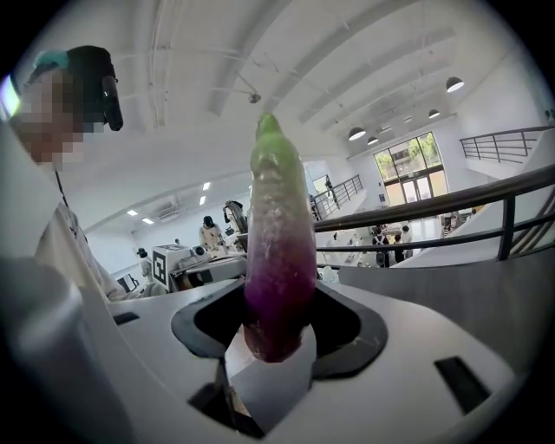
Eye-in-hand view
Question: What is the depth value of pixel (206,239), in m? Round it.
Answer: 2.3m

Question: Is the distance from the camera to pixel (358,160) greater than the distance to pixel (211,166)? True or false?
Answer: true

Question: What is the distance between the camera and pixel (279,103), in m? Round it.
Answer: 2.7m

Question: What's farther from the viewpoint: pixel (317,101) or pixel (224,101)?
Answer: pixel (317,101)

